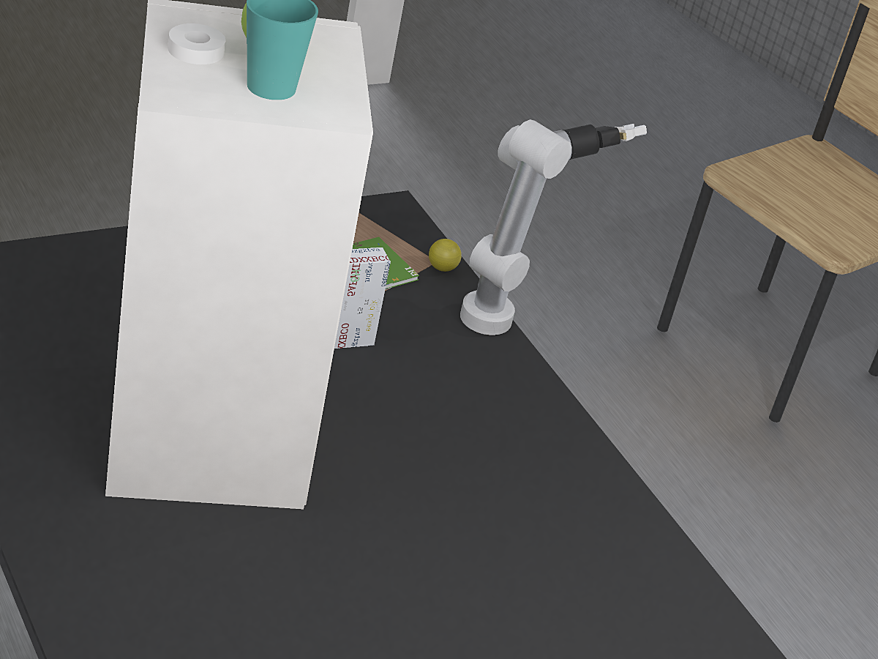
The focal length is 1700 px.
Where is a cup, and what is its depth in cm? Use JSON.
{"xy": [277, 45], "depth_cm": 201.6}
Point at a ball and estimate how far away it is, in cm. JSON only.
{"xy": [445, 255], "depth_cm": 290.7}
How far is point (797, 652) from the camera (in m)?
3.378
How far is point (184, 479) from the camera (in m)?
2.355
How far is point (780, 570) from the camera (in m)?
3.559
